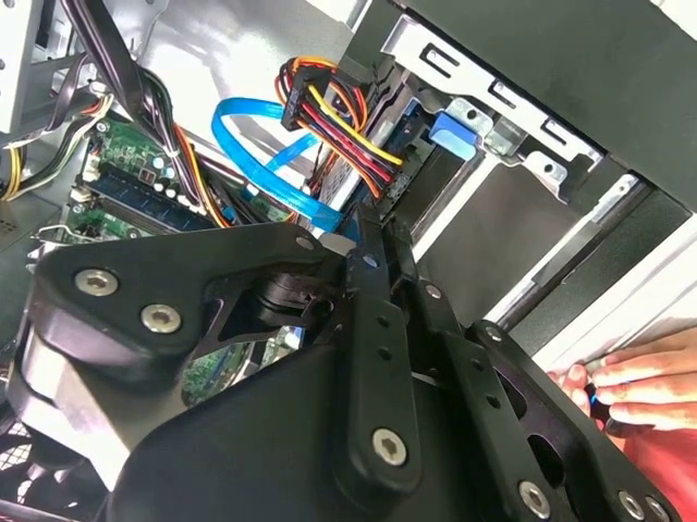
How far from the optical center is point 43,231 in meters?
0.315

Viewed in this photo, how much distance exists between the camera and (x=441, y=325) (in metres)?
0.115

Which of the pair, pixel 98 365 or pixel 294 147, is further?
pixel 294 147

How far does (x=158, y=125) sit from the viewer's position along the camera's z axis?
235 mm

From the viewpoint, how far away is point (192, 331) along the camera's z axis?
0.074m

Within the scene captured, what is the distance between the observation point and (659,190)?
145mm

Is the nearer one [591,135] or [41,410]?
[41,410]

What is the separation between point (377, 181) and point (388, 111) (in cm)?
3.2

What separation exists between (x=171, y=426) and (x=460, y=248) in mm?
241

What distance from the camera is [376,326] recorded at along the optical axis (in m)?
0.092

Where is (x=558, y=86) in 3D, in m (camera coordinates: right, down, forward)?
(0.064, -0.052, 0.129)

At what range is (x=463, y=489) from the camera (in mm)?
73

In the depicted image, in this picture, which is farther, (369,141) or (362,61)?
(369,141)

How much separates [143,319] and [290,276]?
0.045m

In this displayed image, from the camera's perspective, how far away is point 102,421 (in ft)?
0.219

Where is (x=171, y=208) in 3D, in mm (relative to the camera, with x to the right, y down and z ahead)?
(-128, -36, 313)

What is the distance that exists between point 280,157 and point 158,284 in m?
0.183
